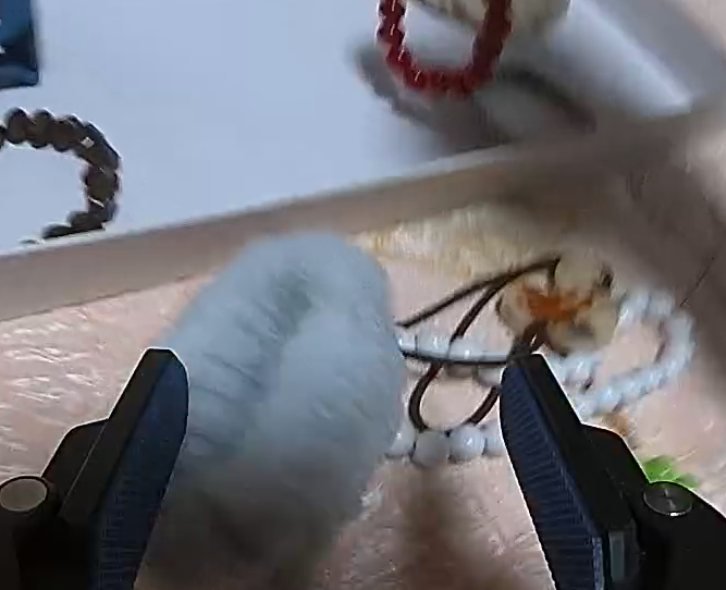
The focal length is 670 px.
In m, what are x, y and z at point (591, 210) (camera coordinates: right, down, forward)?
(0.084, -0.029, 0.234)

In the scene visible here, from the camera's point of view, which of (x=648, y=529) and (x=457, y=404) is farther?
(x=457, y=404)

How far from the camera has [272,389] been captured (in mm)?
144

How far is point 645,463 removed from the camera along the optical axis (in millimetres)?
178

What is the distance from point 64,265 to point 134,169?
0.186 feet

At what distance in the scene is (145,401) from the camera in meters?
0.100

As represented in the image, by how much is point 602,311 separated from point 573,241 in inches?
1.48

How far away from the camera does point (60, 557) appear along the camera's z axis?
0.071 metres

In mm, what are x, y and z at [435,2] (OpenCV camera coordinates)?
(33, -129, 277)

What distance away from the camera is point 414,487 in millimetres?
165

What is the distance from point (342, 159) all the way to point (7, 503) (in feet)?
0.558

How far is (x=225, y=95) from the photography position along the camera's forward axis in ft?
0.751

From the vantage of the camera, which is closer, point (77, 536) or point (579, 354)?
point (77, 536)

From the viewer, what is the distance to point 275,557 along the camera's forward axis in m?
0.137

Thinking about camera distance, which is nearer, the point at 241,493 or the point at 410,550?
the point at 241,493

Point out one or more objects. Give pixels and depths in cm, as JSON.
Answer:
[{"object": "blue scrunchie", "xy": [280, 423], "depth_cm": 14.1}]

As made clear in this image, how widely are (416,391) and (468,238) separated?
0.059 meters

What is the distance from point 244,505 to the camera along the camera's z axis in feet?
0.434
